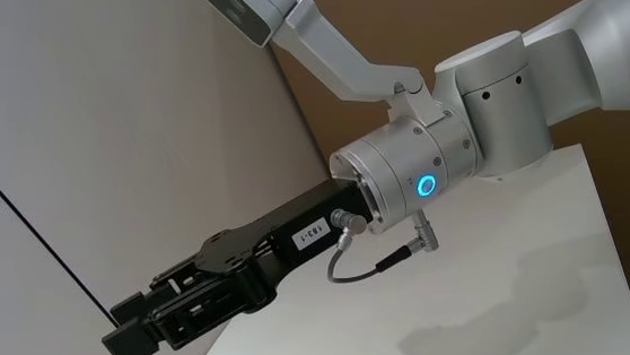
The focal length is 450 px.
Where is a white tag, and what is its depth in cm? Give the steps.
Pixel: (305, 237)
Endpoints: (294, 244), (326, 224)
Apparent size = √((326 − 294)² + (244 − 224)²) = 38 px
Real size ≈ 2.1 cm
Distance from the camera = focal length × real size / apparent size = 450 × 2.1 / 38 = 24.9 cm
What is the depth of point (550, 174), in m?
0.667
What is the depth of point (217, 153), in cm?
67.4
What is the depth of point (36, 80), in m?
0.453
